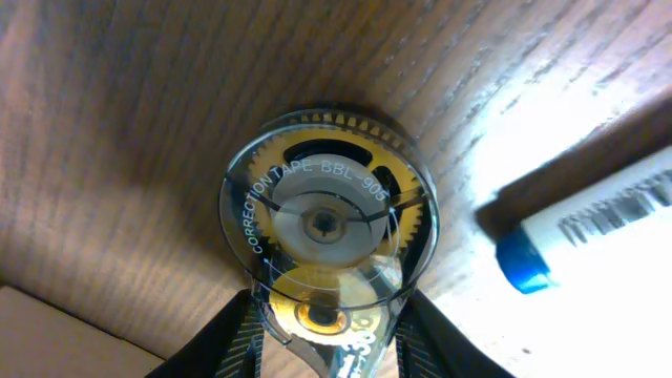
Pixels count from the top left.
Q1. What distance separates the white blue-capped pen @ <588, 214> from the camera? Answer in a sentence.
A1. It's roughly 6.4 centimetres from the lens.

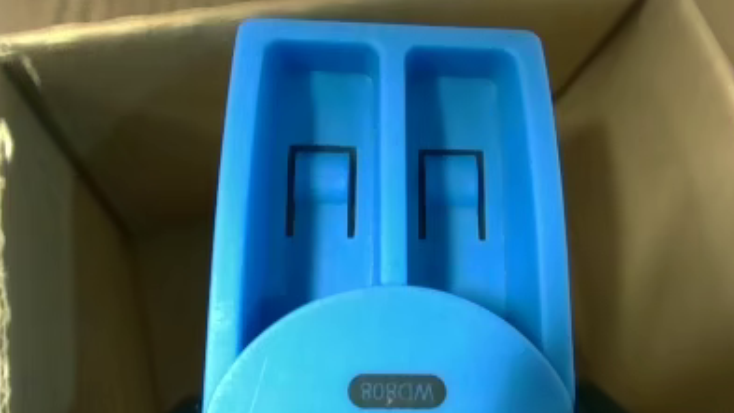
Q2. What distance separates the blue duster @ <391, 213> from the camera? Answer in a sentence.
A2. It's roughly 9.0 centimetres from the lens.

